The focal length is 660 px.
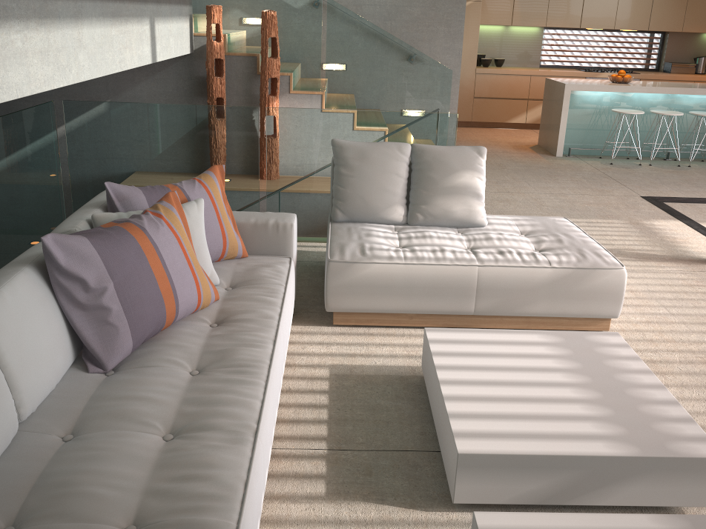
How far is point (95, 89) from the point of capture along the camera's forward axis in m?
6.34

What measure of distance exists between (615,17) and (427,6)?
3.87 metres

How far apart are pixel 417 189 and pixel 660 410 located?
1929 millimetres

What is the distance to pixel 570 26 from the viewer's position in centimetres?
966

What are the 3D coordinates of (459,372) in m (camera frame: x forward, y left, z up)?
(2.67, -0.43, -0.43)

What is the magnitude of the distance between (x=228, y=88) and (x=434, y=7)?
273 centimetres

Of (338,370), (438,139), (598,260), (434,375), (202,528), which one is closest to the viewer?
(202,528)

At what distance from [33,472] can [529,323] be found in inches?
99.3

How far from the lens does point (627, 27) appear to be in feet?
31.8

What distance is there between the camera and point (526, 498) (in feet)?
7.44

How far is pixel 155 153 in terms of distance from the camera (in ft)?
14.9

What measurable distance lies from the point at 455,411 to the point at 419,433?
1.12ft

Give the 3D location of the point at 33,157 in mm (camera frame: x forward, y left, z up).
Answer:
(4125, 2024, 680)

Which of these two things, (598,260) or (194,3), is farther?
(194,3)

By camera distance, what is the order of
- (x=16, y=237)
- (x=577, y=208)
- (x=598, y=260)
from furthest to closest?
(x=577, y=208), (x=16, y=237), (x=598, y=260)

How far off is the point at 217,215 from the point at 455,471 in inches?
65.2

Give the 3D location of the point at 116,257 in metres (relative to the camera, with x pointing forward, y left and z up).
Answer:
(2.33, 0.84, 0.03)

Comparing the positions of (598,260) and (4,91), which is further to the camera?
(598,260)

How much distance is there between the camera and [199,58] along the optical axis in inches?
246

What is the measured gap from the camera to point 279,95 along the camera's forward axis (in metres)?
6.39

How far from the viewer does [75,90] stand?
6.34 metres

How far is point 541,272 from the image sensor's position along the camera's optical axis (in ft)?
11.2

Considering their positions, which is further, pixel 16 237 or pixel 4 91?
pixel 16 237
